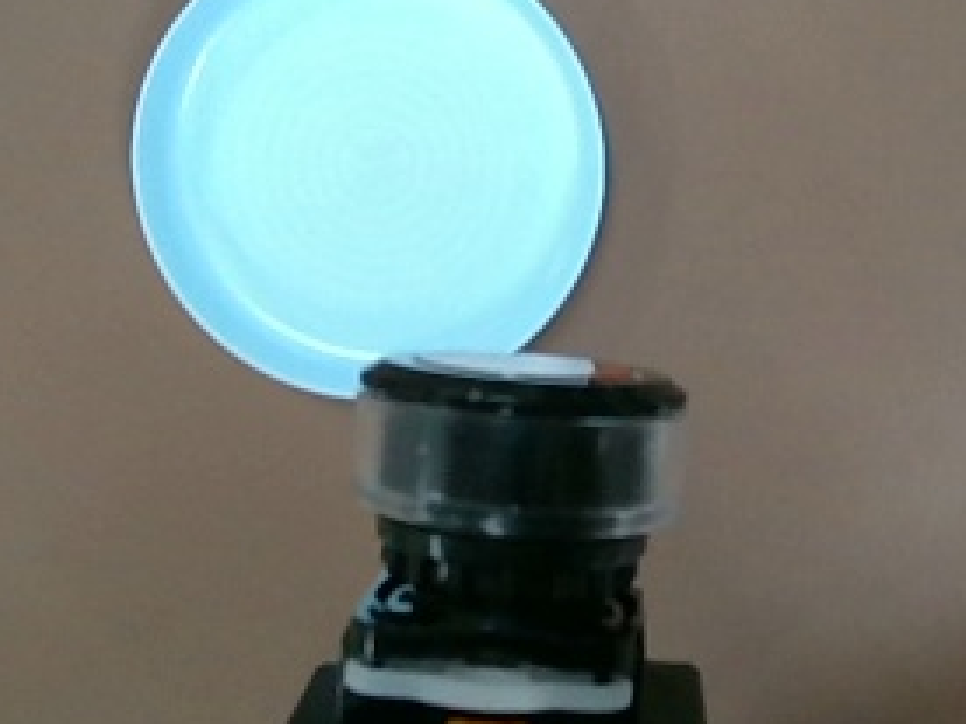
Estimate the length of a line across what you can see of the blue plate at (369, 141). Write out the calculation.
True size: about 18.3 cm
Opposite edges: (142, 213), (589, 94)
Size in pixels = sqrt((589 - 142)^2 + (213 - 94)^2) = 463 px
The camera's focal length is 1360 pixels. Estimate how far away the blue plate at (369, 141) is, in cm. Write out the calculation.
Depth = focal length * true size / size in pixels = 1360 * 18.3 / 463 = 53.8 cm
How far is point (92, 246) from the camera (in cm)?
55.6
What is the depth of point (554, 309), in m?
0.540
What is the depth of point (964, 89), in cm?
54.1
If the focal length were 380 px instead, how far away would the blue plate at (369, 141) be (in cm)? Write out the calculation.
Depth = focal length * true size / size in pixels = 380 * 18.3 / 463 = 15.0 cm
